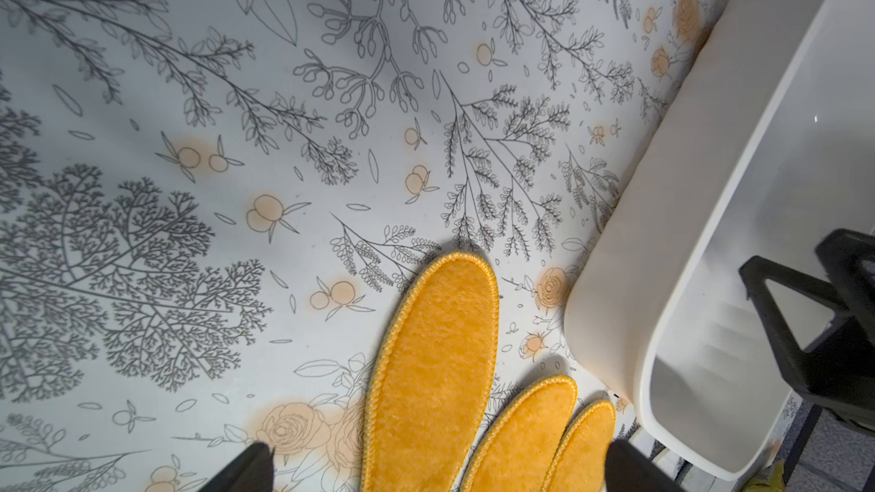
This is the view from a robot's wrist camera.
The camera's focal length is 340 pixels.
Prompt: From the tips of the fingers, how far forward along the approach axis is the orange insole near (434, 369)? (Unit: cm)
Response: The gripper's remaining advance to be level with the orange insole near (434, 369) is 8.3 centimeters.

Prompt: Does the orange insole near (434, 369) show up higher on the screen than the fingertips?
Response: Yes.

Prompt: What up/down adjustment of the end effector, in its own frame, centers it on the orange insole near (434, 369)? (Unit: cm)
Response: In the gripper frame, the vertical correction needed to align with the orange insole near (434, 369) is 4.8 centimeters down.

